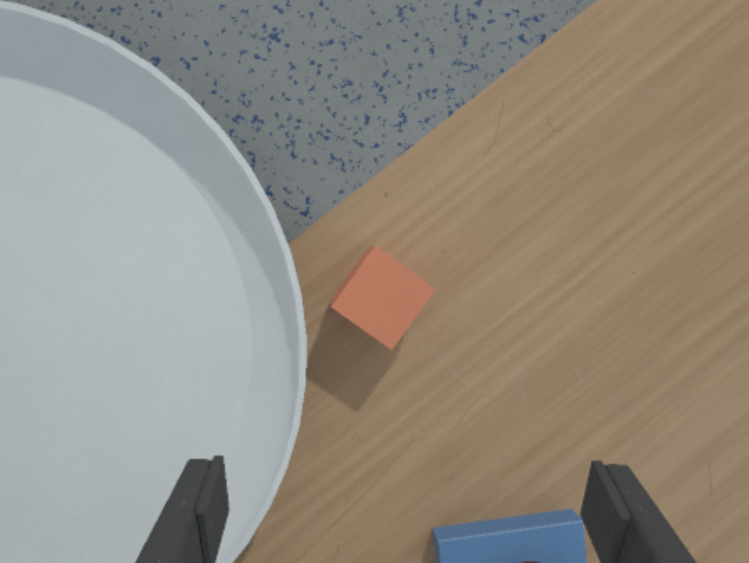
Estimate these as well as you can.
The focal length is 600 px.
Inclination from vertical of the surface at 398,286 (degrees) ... 90
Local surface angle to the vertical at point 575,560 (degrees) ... 90
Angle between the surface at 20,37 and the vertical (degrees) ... 51
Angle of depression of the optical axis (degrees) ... 84
